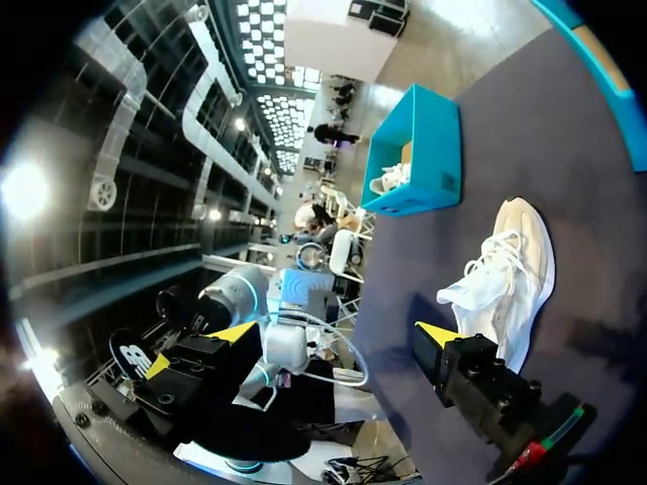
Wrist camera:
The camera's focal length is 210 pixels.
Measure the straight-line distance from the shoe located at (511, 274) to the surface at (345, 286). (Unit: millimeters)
3422 millimeters
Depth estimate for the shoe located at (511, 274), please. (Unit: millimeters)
187 millimeters
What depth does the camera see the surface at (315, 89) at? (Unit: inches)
234.7 inches
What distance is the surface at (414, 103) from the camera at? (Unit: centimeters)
39.3 centimeters
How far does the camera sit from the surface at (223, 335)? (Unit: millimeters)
87 millimeters
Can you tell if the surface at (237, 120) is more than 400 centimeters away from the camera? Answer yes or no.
yes
